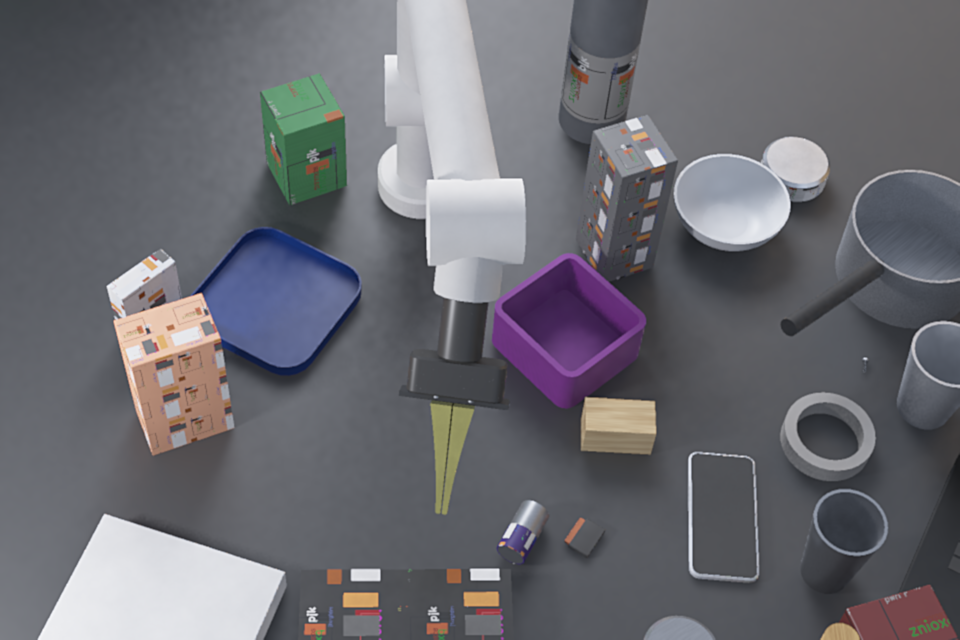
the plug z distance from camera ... 5 ft
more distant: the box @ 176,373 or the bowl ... the bowl
